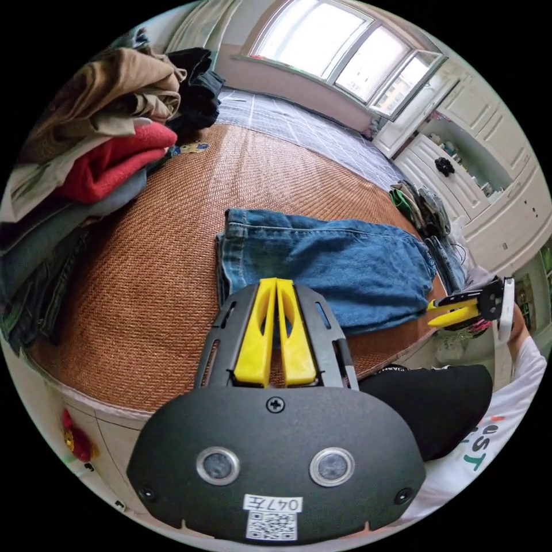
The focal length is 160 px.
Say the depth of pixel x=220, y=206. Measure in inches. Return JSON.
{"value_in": 18.2}
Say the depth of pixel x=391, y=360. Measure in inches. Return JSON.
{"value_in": 21.1}
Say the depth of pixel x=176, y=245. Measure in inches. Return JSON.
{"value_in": 14.0}
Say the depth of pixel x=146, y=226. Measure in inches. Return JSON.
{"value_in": 13.1}
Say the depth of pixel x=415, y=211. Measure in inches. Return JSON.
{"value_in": 49.4}
